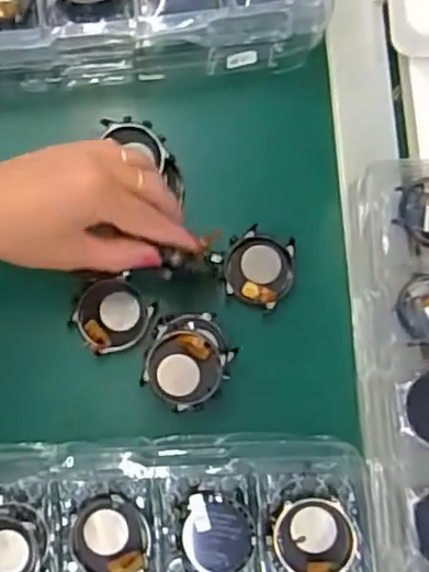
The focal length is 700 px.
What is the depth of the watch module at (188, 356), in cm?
41.9
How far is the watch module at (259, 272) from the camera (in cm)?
43.9
